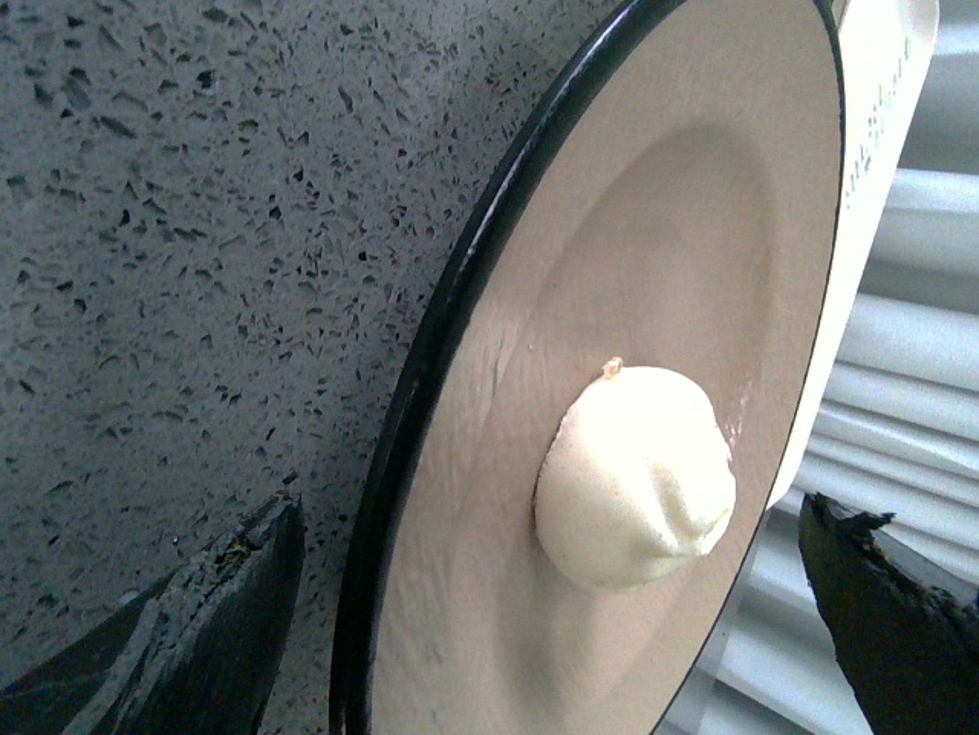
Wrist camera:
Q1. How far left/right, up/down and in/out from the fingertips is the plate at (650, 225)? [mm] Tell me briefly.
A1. About 33 millimeters right, 24 millimeters up and 80 millimeters forward.

